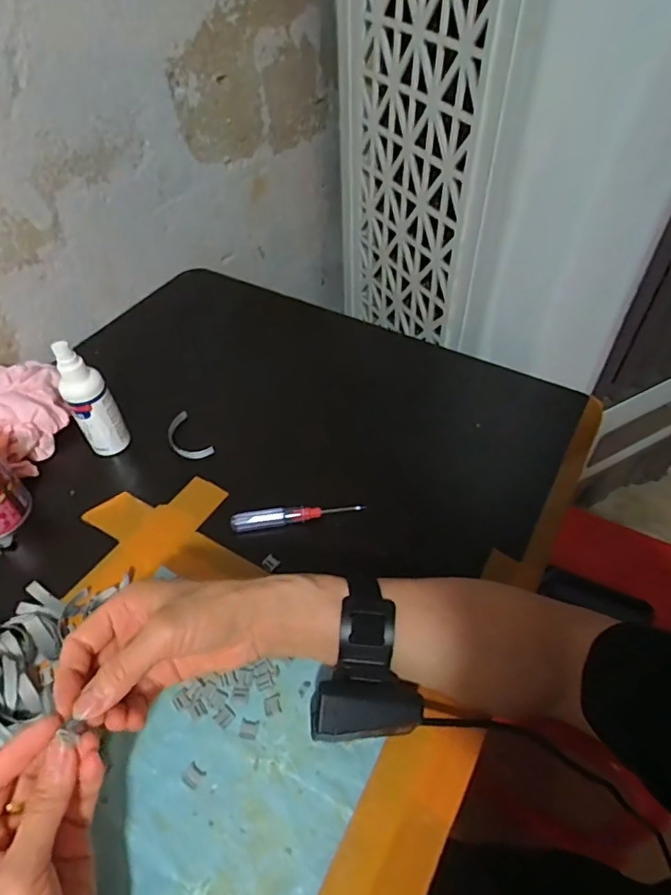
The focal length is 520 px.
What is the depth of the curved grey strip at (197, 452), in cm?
55.5
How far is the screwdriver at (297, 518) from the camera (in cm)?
48.1
